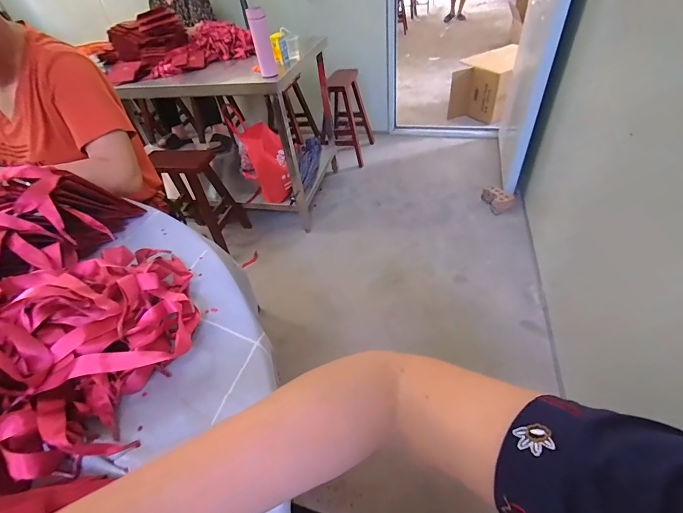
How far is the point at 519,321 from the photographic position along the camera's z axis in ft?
4.374

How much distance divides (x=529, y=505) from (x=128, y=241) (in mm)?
625

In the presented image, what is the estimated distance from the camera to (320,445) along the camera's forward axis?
188 mm

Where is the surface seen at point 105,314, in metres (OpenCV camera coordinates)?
(-0.266, 0.065, 0.378)

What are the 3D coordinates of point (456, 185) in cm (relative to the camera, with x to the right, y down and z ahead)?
(65.7, -40.7, 192.6)

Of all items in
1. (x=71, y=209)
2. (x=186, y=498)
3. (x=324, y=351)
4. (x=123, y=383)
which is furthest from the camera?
(x=324, y=351)

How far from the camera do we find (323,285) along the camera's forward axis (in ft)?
4.544

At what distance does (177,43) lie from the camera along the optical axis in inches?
63.26

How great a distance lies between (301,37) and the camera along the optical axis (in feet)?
7.161

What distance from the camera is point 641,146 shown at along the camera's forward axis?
84.1cm

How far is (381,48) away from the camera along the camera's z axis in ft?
6.914

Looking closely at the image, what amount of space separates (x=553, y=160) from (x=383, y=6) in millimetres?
1298

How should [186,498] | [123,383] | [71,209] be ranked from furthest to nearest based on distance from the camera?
[71,209], [123,383], [186,498]

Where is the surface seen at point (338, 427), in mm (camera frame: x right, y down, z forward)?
(-2, 101, 197)

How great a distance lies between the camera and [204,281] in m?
0.479

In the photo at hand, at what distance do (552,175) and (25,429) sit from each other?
1.993m

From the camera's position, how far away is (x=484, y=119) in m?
2.543

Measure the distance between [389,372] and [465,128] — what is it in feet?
8.293

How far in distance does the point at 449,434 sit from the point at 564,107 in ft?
5.585

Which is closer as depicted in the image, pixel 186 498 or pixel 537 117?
pixel 186 498

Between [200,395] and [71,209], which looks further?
[71,209]

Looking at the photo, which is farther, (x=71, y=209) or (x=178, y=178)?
(x=178, y=178)

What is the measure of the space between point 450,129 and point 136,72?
1.935 metres
